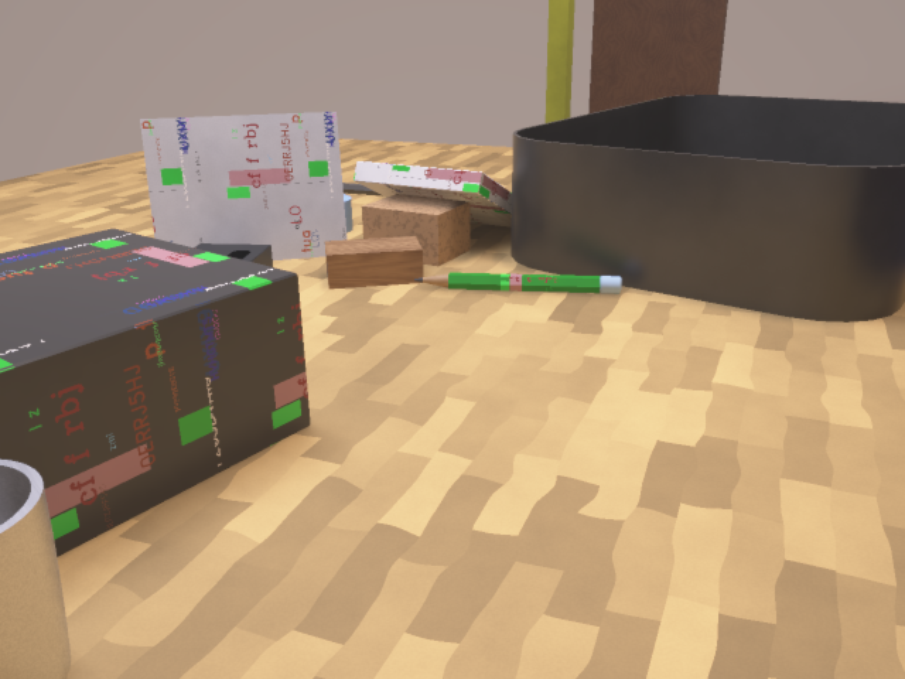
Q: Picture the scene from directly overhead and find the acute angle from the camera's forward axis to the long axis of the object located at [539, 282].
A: 83°.
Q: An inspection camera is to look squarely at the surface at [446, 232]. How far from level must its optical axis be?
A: 0°.
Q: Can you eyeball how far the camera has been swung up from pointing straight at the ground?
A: 68°.
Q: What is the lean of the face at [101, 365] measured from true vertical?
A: 0°.
